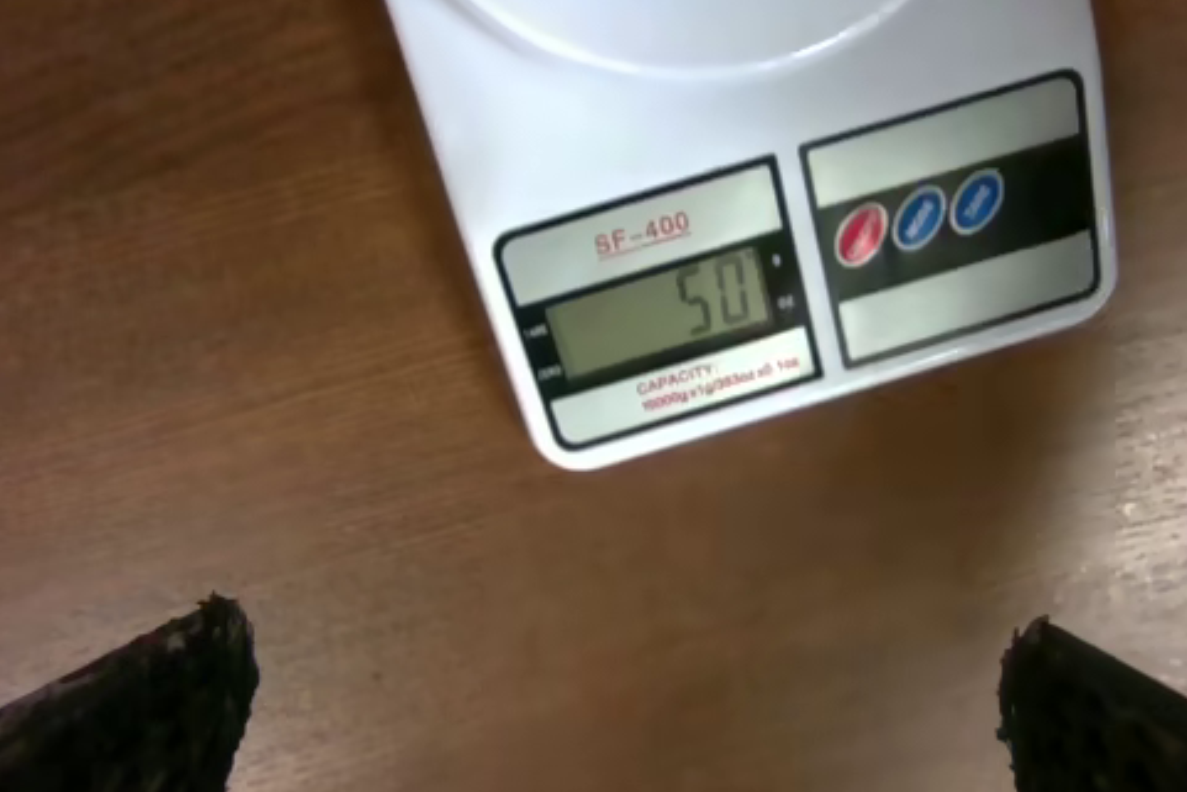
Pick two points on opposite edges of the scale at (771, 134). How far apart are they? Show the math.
Actual size ≈ 15.3 cm
Edge pixels: (454, 209), (1093, 27)
Size in the image = √((1093 - 454)² + (209 - 27)²) = 664 px
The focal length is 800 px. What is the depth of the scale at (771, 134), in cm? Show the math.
Distance = focal length · actual size / size in the image = 800 · 15.3 / 664 = 18.4 cm
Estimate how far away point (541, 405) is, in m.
0.196
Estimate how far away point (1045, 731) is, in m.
0.087
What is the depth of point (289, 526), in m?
0.215
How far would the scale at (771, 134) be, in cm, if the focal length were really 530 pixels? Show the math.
Distance = focal length · actual size / size in the image = 530 · 15.3 / 664 = 12.2 cm
